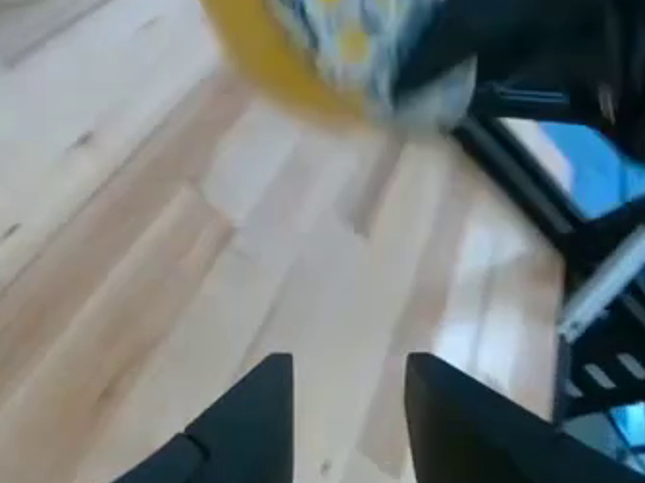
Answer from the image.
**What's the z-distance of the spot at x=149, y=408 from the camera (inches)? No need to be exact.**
12 in or so.

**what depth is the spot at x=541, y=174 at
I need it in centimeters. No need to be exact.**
The spot at x=541, y=174 sits about 69 cm away.

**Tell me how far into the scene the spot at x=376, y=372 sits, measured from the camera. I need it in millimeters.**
That's 420 mm.

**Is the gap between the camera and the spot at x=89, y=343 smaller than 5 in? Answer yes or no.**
no

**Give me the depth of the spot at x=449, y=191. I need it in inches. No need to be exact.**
Estimated at 23 in.

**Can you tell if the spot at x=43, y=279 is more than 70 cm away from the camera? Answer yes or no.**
no

